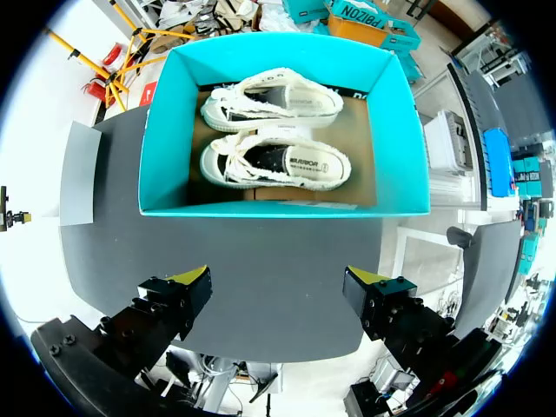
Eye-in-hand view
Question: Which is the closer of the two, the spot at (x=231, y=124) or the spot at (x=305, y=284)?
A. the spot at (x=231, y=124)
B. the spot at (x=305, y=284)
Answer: A

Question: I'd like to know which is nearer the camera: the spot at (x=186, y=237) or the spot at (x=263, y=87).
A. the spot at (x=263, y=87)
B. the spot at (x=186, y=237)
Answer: A

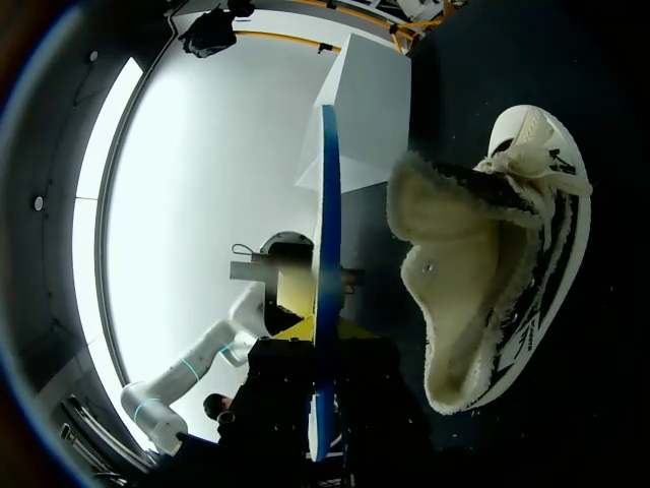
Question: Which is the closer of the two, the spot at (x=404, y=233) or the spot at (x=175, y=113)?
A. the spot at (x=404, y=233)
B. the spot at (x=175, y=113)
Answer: A

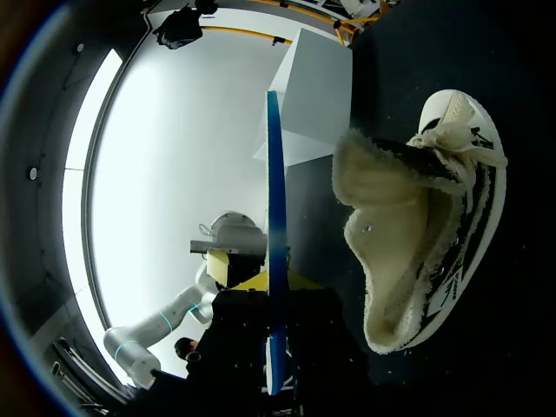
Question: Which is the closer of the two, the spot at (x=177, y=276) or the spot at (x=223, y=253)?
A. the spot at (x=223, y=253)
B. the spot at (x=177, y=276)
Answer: A

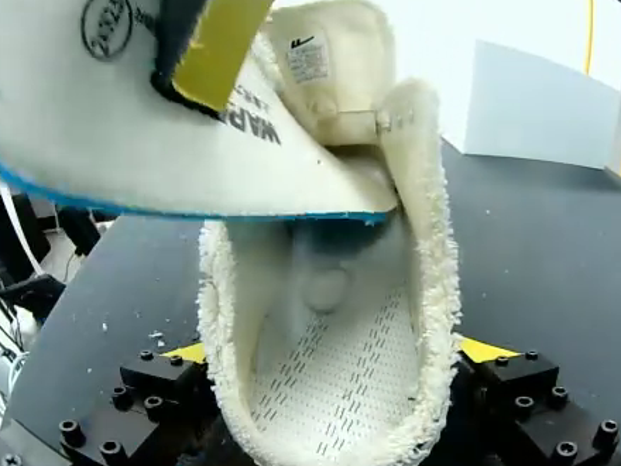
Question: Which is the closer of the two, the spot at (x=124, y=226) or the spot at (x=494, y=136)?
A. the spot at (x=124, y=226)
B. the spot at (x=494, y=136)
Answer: A

